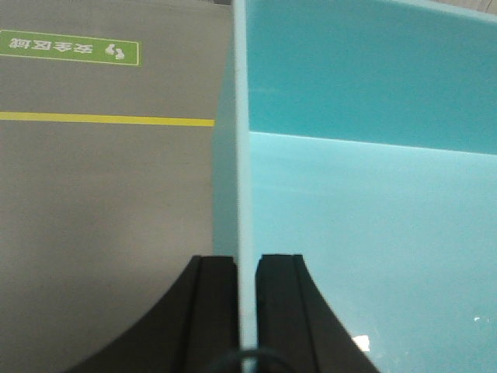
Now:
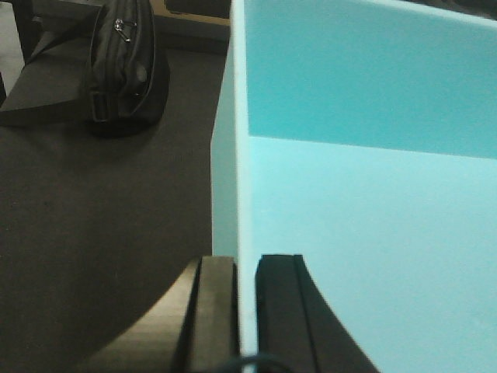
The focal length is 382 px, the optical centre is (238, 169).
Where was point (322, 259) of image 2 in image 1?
[324, 221]
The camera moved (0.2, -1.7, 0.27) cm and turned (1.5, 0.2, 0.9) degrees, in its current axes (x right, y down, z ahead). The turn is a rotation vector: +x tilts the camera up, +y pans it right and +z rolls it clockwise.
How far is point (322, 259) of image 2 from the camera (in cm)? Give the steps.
Match in image 1: (324, 221)
Lens distortion: small
Without the rotation = (324, 221) rotated by (-1.5, -0.2, -0.9) degrees = (324, 230)
Shift in y = 230 - 259 = -29 px
Pixels from centre = 230 - 169 = 61 px
Depth = (focal length * move down - pixels from centre * move ahead) / shift = (382 * (-1.7) - 61 * 0.27) / (-29) = (-649.4 - 16.47) / (-29) = -665.87 / (-29) = 23.0 cm
